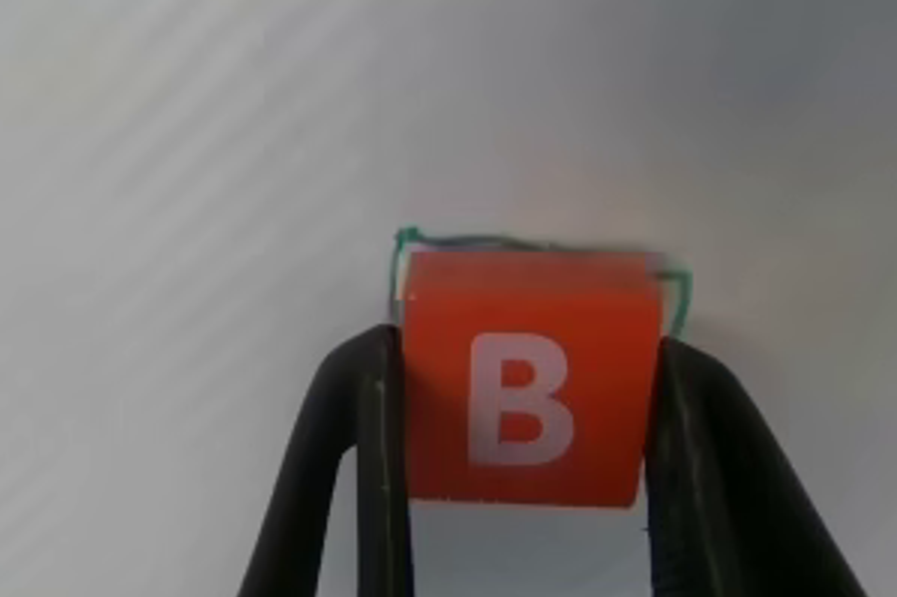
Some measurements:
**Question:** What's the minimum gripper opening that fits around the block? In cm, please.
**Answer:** Around 2.9 cm.

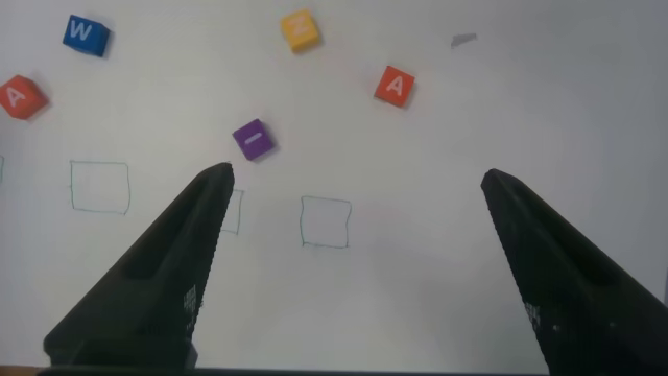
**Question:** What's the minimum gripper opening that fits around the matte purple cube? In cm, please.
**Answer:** Around 2.9 cm.

